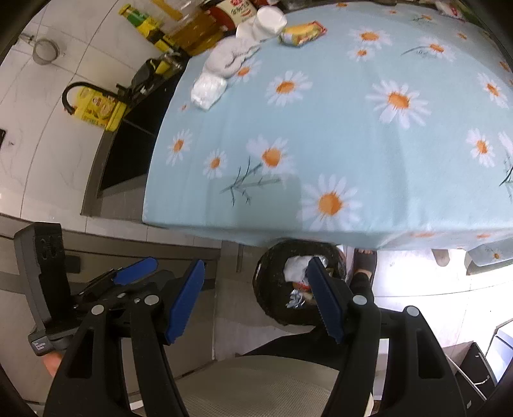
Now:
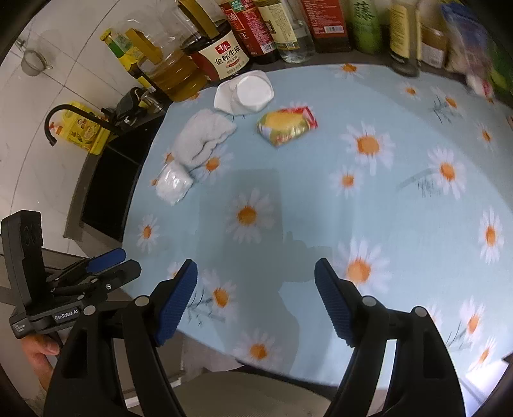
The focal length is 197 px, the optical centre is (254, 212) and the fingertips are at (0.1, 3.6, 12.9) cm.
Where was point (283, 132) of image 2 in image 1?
[302, 35]
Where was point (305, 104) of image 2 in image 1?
[313, 21]
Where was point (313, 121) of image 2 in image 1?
[323, 28]
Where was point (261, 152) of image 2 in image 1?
[286, 53]
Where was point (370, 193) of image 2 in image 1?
[382, 57]
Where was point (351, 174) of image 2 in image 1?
[363, 49]
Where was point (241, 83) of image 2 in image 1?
[260, 13]
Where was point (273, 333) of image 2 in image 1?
[341, 173]
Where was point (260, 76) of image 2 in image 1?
[274, 9]
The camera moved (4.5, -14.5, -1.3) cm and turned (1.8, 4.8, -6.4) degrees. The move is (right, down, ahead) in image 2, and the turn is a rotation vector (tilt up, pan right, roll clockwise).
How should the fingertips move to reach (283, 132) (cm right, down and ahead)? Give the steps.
Same point in image 1: (302, 35)
Lens distortion: too large to triangulate
Depth by eye ≈ 21.4 cm
Right of the camera ≈ 3.4 cm
Down from the camera ≈ -9.3 cm
Offset = (right, down, depth) - fingertips = (3.4, -9.3, 21.4) - (0.1, 3.6, 12.9) = (3.3, -12.9, 8.5) cm
Between the fingers? no
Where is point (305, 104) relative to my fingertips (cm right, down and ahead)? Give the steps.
Same point in image 1: (313, 21)
Lens distortion: too large to triangulate
Depth by eye ≈ 23.3 cm
Right of the camera ≈ 6.9 cm
Down from the camera ≈ -14.7 cm
Offset = (right, down, depth) - fingertips = (6.9, -14.7, 23.3) - (0.1, 3.6, 12.9) = (6.8, -18.3, 10.4) cm
Between the fingers? no
